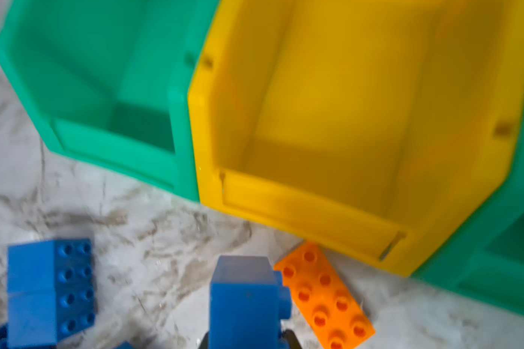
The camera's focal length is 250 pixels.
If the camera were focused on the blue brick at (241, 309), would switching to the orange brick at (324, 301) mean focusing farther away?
Yes.

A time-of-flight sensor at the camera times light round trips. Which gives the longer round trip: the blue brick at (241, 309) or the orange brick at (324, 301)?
The orange brick.

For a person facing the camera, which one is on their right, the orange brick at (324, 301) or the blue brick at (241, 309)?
The blue brick.

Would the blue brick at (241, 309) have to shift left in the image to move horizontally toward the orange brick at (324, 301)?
No.

